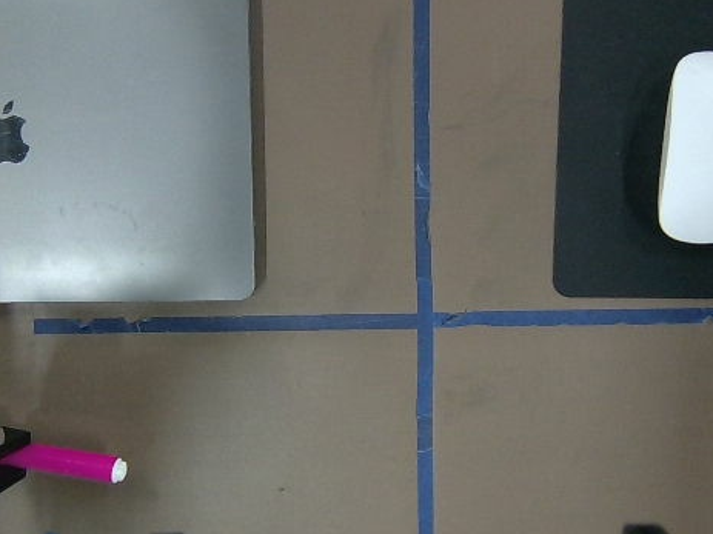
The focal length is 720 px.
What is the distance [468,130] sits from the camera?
439 mm

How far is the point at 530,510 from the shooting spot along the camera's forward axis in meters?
0.459

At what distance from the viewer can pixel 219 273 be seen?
1.448 ft

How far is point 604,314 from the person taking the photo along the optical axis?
1.469ft

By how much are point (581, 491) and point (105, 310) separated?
1.066 feet

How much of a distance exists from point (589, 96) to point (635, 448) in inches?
8.76

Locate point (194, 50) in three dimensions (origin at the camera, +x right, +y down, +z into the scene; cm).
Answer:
(-9.7, -13.0, 43.1)

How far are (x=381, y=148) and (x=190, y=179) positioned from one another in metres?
0.118

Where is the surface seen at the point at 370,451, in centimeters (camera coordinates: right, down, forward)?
(0.9, 11.9, 45.6)

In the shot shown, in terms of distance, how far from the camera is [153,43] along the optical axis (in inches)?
16.96

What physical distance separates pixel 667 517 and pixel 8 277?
445 mm

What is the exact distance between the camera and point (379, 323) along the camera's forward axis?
44.9cm

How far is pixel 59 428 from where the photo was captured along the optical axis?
18.00 inches

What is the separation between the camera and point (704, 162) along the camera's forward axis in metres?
0.415

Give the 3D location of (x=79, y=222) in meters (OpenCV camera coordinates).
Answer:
(-0.171, -0.027, 0.440)

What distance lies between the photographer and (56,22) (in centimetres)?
43.0

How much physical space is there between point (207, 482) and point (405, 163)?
240 mm

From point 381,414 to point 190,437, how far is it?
124 millimetres
